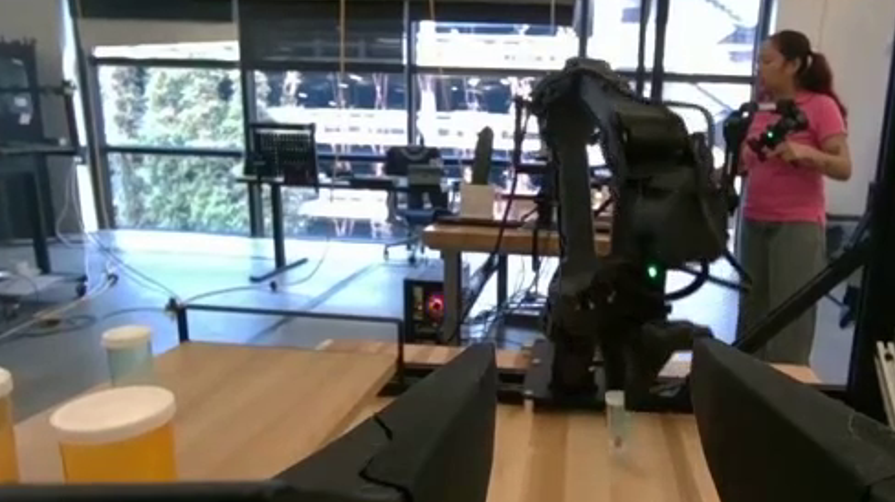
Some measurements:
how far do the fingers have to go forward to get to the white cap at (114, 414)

~12.0 centimeters.

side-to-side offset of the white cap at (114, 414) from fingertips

19.4 centimeters left.

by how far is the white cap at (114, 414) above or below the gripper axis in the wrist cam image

9.3 centimeters down.

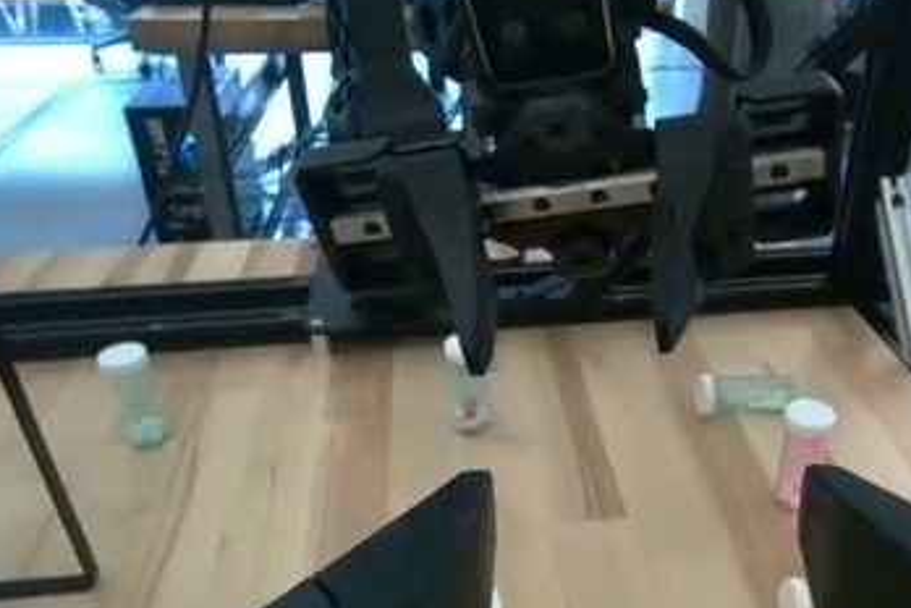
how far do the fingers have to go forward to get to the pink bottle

~31.8 centimeters.

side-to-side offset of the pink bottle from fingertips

11.6 centimeters right.

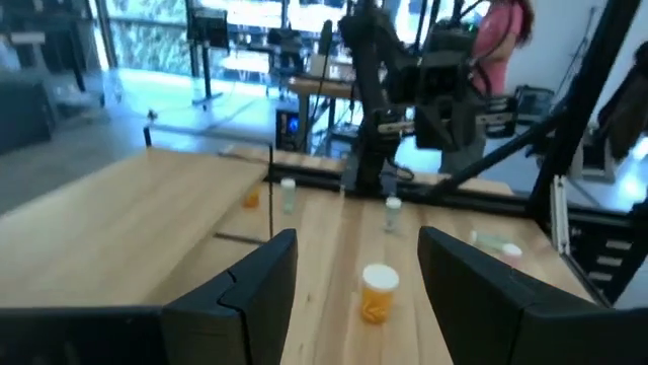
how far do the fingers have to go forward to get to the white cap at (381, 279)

~24.5 centimeters.

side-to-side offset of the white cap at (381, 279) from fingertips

5.5 centimeters right.

